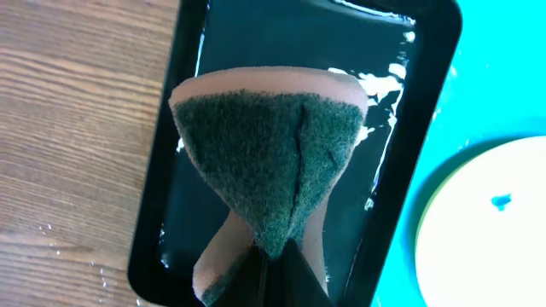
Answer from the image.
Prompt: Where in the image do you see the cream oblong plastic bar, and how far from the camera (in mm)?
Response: I don't see the cream oblong plastic bar anywhere in the frame.

Prompt: What depth would a depth sensor at the camera report for the folded sponge near (269, 162)? No need to be exact.
Response: The distance between the camera and the folded sponge near (269, 162) comes out to 74 mm.

